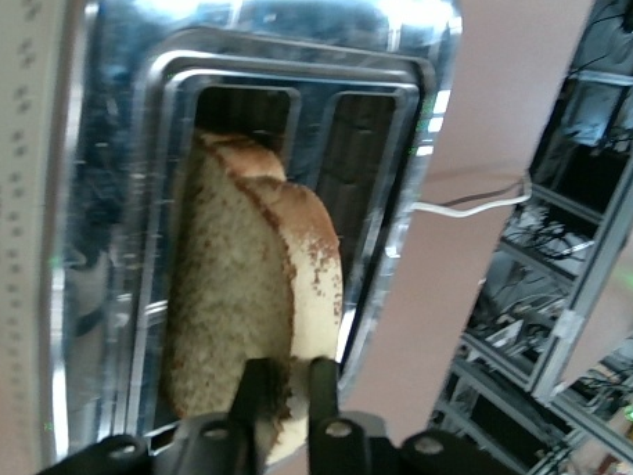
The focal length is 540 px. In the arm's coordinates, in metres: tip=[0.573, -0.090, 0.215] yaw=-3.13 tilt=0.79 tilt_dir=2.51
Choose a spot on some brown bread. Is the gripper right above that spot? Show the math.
Brown bread: at (233, 290)
Going straight down, the gripper lands at: (66, 143)
Gap right in the picture ~ -0.004 m
Gap up in the picture ~ 0.025 m (measured in the arm's xy plane; from this camera angle, the point appears below the landing spot)
Picture right, in the arm's axes = (cos(yaw), sin(yaw)) = (cos(-3.13), sin(-3.13)) = (-1.000, -0.012)
Picture up, in the arm's axes = (-sin(yaw), cos(yaw)) = (0.012, -1.000)
Move = gap right * picture right + gap up * picture up = -0.004 * (-1.000, -0.012) + 0.025 * (0.012, -1.000) = (0.004, -0.025) m
Target = tip + move = (0.573, -0.090) + (0.004, -0.025) = (0.577, -0.115) m
Length of the move = sqrt(0.004**2 + (-0.025)**2) = 0.025 m
Lined up (within 0.02 m)? 0.025 >= 0.02, so no
